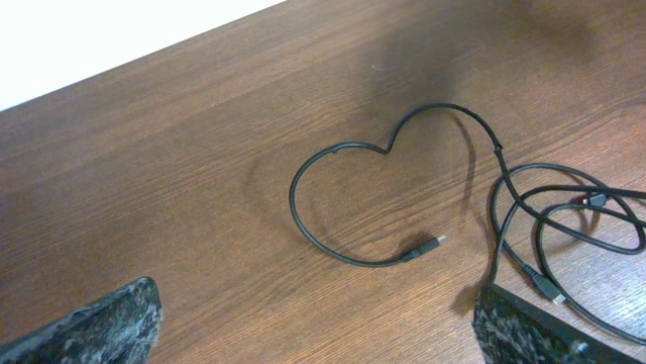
Query: How far to the left or right of where the gripper is pointing is the small plug at pixel <548, 288>?
Result: 231 mm to the right
Query: Estimate the distance from the camera to the small plug at pixel <548, 288>.
Result: 333 mm
